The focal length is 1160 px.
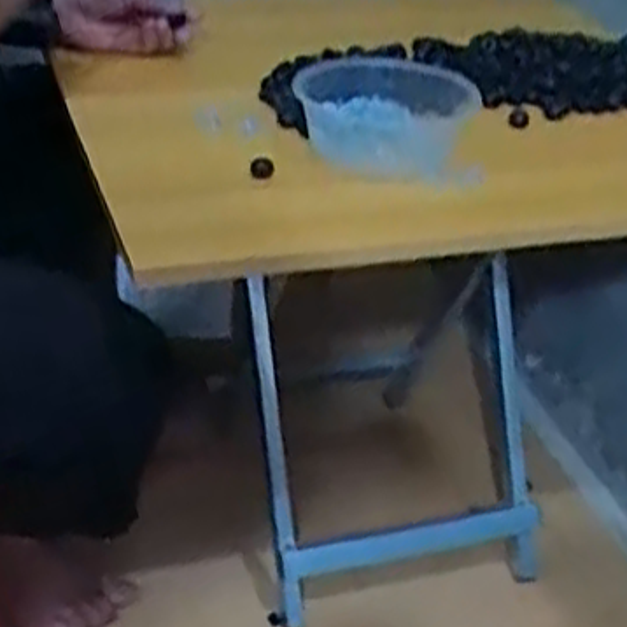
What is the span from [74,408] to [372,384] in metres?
0.481

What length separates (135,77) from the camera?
106.4 centimetres

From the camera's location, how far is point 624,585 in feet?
4.150

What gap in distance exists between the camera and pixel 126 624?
1129 mm

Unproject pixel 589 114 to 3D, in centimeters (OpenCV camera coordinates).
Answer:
(26.1, -18.8, 110.1)

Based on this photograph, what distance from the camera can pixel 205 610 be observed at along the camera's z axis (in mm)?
1128

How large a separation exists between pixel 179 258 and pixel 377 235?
13.5 centimetres

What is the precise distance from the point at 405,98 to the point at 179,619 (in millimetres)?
532

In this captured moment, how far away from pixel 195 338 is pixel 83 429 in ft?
0.692

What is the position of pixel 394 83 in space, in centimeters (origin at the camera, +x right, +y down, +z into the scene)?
(7.1, -19.8, 101.4)

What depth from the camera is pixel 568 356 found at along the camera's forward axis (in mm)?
1523

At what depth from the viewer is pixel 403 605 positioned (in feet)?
3.859

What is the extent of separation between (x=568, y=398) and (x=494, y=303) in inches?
11.55

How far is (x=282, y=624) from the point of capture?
3.737 ft

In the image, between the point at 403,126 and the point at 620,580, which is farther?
the point at 620,580

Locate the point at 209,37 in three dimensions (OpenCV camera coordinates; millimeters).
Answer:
(-97, -257, 1113)

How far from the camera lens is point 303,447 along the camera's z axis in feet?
4.543

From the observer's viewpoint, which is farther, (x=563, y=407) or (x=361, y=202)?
(x=563, y=407)

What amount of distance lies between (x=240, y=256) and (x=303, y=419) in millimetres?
635

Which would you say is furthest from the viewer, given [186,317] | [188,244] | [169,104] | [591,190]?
[186,317]

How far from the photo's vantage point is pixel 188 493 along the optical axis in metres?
1.401

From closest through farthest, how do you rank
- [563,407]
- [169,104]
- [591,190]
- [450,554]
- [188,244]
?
[188,244], [591,190], [169,104], [450,554], [563,407]

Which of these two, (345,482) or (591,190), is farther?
(345,482)
